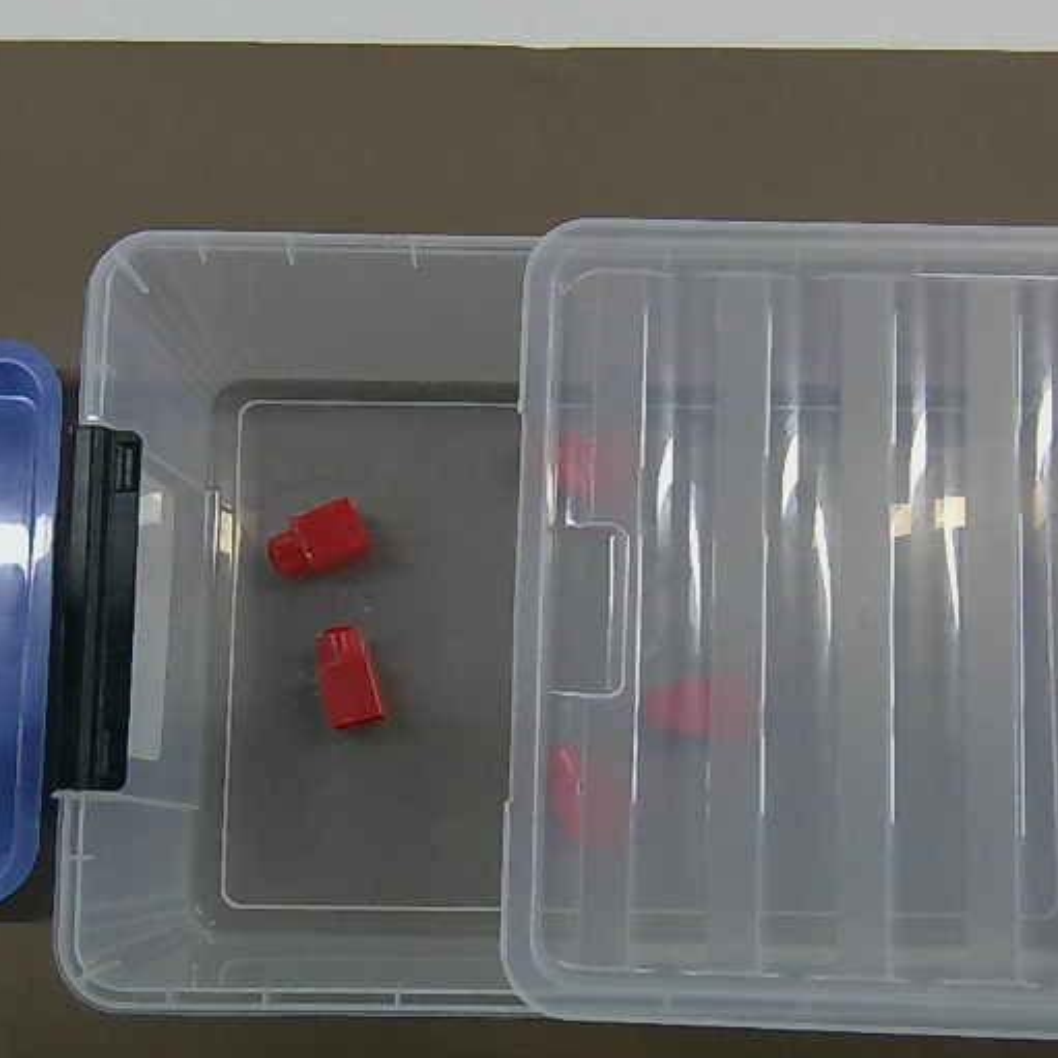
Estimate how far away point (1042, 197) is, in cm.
88.7
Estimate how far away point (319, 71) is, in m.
0.892
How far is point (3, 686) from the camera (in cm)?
84.5
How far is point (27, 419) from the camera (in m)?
0.857
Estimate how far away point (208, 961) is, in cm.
83.8
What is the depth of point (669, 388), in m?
0.842
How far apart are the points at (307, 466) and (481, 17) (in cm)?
31.2
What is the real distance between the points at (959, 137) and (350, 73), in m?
0.385
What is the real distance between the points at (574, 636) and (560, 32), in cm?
41.3
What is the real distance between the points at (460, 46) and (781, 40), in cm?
20.5
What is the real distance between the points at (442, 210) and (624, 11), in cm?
17.8
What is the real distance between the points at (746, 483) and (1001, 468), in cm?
12.3
